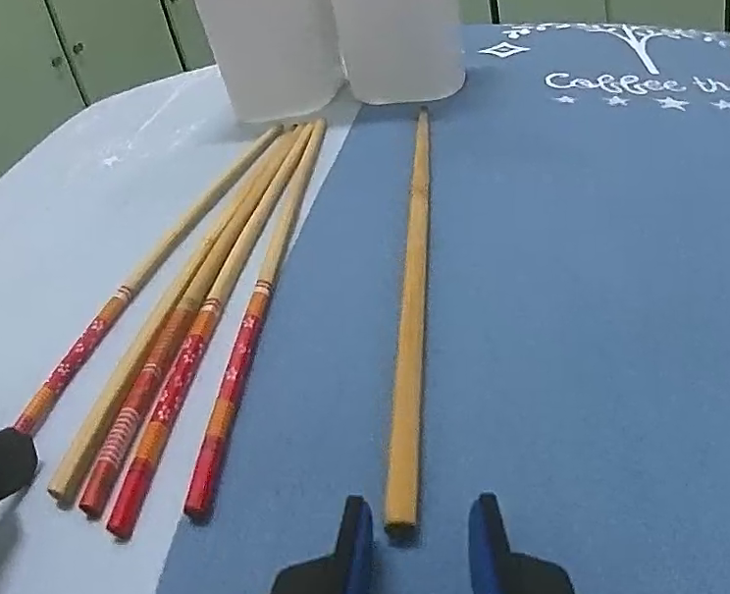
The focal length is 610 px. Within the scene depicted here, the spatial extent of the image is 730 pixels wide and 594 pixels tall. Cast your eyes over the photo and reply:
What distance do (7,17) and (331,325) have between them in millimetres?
1617

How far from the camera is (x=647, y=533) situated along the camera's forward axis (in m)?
0.111

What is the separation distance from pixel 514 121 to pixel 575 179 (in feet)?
0.219

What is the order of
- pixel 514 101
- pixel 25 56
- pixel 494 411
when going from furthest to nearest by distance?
pixel 25 56
pixel 514 101
pixel 494 411

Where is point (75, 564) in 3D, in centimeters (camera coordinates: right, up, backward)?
(-7.9, -6.7, -13.5)

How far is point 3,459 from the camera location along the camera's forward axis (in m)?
0.147

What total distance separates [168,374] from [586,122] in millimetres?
216

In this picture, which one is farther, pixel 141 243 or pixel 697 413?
pixel 141 243

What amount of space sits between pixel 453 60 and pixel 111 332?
226 millimetres

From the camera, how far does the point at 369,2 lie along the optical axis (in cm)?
29.4

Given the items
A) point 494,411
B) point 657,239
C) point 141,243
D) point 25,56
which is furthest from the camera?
point 25,56

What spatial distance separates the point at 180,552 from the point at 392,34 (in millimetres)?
271

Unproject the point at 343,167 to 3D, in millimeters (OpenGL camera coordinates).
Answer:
(-10, 60, -275)

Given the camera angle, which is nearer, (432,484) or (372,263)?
(432,484)

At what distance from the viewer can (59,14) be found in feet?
4.568

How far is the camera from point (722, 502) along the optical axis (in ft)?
0.363

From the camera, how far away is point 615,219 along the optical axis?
20.1 cm

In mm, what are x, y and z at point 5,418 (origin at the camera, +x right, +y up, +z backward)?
(-134, -40, -190)

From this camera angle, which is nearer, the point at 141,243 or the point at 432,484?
the point at 432,484

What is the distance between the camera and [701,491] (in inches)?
4.50

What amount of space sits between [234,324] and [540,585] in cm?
14.0

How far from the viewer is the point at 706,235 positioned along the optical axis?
0.185 meters

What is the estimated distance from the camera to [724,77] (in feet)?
0.971
